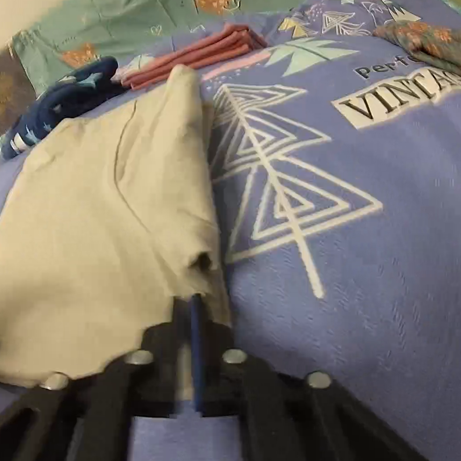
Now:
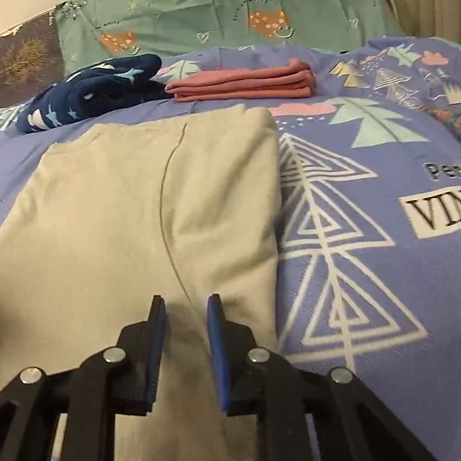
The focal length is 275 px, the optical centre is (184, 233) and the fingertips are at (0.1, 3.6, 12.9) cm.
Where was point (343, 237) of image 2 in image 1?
[278, 144]
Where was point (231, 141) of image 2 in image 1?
[168, 102]
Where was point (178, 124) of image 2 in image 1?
[127, 106]
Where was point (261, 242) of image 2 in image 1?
[201, 178]
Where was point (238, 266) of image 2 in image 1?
[186, 200]
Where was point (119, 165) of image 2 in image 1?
[82, 156]
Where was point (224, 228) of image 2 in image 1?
[172, 177]
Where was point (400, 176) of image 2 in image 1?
[330, 85]
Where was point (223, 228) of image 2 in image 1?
[170, 177]
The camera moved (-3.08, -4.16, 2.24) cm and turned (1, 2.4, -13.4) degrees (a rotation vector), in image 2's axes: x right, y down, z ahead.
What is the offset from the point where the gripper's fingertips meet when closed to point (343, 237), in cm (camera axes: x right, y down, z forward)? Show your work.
In image 1: (278, 144)
Lens distortion: too large to triangulate
Depth ≈ 14.7 cm
Right of the camera ≈ 9.7 cm
Down from the camera ≈ 0.2 cm
Offset = (right, down, depth) - fingertips = (9.7, 0.2, 14.7) - (0.1, 3.6, 12.9) = (9.6, -3.4, 1.8) cm
If I closed now, would that point be between the fingertips? no
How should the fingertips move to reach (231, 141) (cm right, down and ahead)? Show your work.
In image 1: (168, 102)
Lens distortion: noticeable, but triangulation still works here
Without the rotation = (168, 102) rotated by (-1, -2.4, 13.4) degrees = (187, 106)
Parallax in x = 187 - 231 = -44 px
Pixels from centre = 187 - 184 = 3 px
Depth = (focal length · move right - pixels from centre · move ahead) / parallax = (275 · (-3.08) - 3 · 2.24) / (-44) = (-847 - 6.72) / (-44) = -853.72 / (-44) = 19.4 cm
Right of the camera ≈ 3.5 cm
Down from the camera ≈ -6.8 cm
Offset = (right, down, depth) - fingertips = (3.5, -6.8, 19.4) - (0.1, 3.6, 12.9) = (3.4, -10.4, 6.5) cm
If I closed now, would that point be between the fingertips? no
